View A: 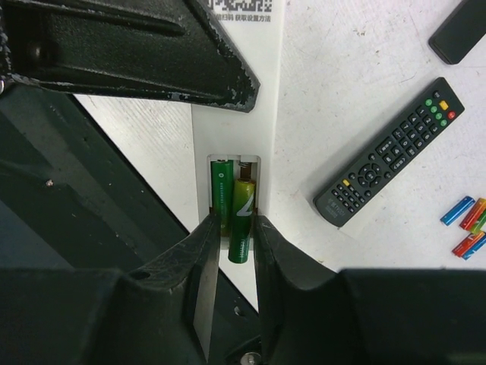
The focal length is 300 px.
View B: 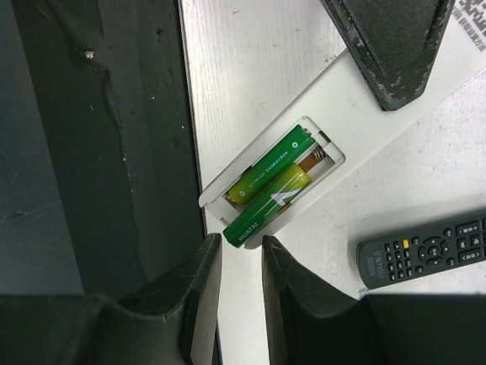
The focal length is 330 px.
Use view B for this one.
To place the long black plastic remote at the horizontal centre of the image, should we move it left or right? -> left
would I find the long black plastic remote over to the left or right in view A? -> right
